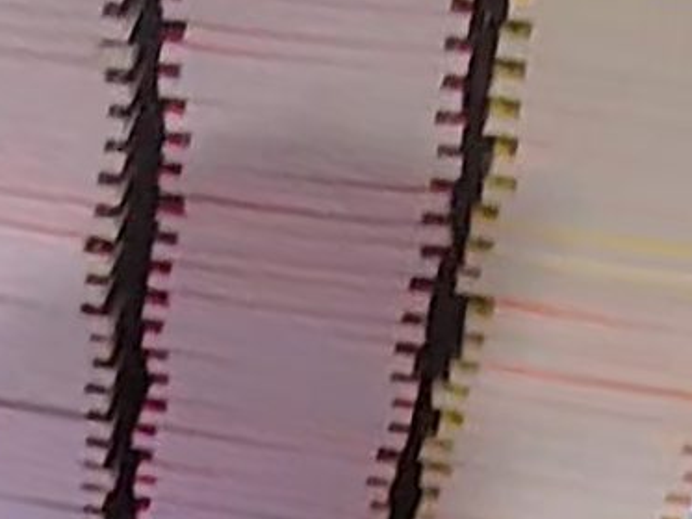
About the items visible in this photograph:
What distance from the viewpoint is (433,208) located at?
406mm

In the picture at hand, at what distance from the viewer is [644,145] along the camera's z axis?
0.385 m

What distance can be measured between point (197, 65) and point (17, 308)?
4.11 inches

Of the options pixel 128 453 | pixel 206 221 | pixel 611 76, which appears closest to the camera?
pixel 611 76

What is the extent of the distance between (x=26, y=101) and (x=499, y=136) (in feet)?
0.446

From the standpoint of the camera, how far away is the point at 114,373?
0.451 metres

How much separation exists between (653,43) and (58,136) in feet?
0.565

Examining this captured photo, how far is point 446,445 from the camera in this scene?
17.74 inches

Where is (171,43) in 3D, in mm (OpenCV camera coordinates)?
(-50, -61, 385)

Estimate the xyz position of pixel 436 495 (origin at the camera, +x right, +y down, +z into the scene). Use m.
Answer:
(0.031, 0.081, 0.467)

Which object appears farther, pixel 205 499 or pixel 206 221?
pixel 205 499

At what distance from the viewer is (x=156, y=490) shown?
1.557 feet

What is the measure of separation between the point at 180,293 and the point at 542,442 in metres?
0.127

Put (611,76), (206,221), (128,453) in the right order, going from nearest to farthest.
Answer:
(611,76) < (206,221) < (128,453)

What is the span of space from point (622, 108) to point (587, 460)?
126 millimetres

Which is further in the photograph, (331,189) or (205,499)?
(205,499)

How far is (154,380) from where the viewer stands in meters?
0.449

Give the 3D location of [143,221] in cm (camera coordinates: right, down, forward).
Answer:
(-6.2, -1.2, 41.8)

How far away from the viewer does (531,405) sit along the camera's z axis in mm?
437

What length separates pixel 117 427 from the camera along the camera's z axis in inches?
18.17

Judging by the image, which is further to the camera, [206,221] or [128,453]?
[128,453]

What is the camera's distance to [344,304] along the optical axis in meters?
0.428

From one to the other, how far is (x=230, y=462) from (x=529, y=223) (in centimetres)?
13.8
